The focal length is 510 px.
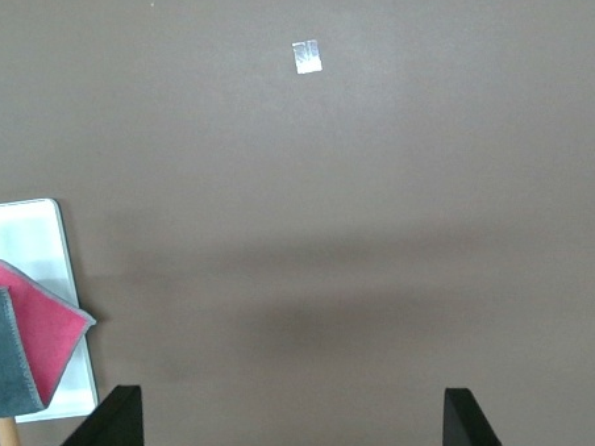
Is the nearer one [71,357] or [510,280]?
[510,280]

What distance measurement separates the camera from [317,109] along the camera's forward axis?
515mm

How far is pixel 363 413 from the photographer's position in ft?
1.86

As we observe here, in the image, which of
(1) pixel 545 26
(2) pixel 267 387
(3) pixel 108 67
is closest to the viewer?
(1) pixel 545 26

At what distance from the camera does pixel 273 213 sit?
0.54m

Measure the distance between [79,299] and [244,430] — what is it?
9.15 inches

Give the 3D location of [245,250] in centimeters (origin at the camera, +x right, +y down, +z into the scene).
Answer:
(-5.4, 2.9, 54.6)

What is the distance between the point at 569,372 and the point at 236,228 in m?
0.39

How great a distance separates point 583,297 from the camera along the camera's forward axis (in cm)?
52.5

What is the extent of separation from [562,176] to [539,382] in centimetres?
22.5

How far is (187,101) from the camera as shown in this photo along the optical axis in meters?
0.52

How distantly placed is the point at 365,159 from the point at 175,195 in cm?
20.1

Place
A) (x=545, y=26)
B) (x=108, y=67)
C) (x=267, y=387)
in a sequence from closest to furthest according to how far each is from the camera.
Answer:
1. (x=545, y=26)
2. (x=108, y=67)
3. (x=267, y=387)

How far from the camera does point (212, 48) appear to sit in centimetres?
51.3

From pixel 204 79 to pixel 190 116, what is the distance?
0.132ft

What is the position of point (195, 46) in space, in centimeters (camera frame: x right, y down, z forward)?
(-10.2, -17.8, 51.4)

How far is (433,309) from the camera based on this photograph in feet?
1.77

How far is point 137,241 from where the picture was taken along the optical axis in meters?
0.56

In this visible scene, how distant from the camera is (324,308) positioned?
1.805 feet

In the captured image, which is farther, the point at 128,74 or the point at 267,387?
the point at 267,387

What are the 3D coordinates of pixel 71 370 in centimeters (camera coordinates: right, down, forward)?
(-24.6, 16.1, 57.7)

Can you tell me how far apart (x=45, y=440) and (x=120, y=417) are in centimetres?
55.9

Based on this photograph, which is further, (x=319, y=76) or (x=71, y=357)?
(x=71, y=357)
